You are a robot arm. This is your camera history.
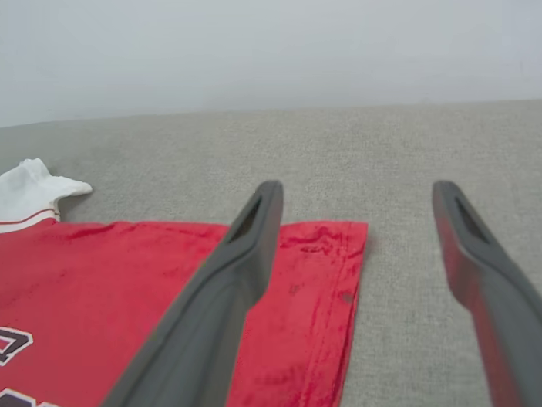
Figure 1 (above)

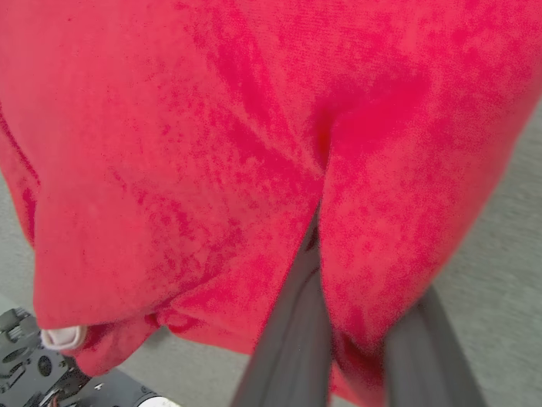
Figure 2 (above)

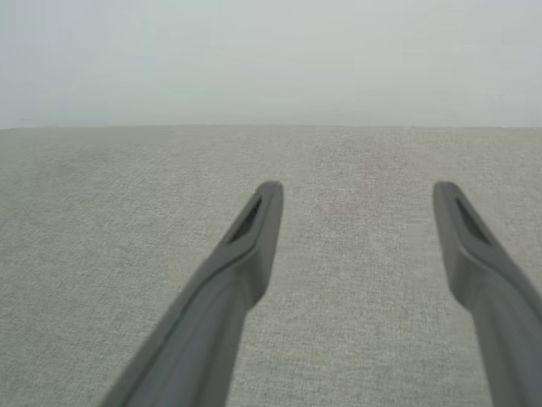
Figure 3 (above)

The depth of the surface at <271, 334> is twenty-four centimetres.
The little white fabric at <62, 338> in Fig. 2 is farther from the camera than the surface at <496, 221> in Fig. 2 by five centimetres.
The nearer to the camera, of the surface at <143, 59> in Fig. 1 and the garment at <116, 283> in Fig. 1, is the garment at <116, 283> in Fig. 1.
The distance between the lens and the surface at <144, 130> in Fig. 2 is twelve centimetres.
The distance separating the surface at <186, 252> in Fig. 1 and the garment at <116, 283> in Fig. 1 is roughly five centimetres.
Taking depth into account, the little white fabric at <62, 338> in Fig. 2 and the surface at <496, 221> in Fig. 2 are seventeen centimetres apart.
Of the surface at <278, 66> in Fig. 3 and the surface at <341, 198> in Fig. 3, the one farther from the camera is the surface at <278, 66> in Fig. 3.
